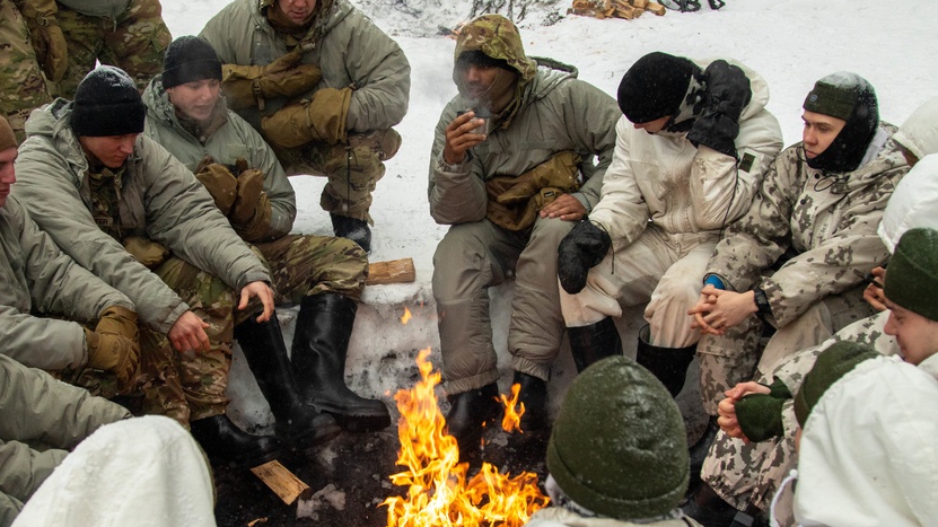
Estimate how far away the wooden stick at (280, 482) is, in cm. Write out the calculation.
Opposite edges: (261, 464), (298, 499)
True size ≈ 29.5 cm
Size in pixels = √((298 - 261)² + (499 - 464)²) = 51 px
Focal length ≈ 790 px
Distance = focal length × true size / size in pixels = 790 × 29.5 / 51 = 457.0 cm
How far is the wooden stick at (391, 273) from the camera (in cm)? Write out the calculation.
Opposite edges: (367, 273), (415, 271)
True size ≈ 33.9 cm
Size in pixels = √((415 - 367)² + (273 - 271)²) = 48 px
Distance = focal length × true size / size in pixels = 790 × 33.9 / 48 = 557.9 cm
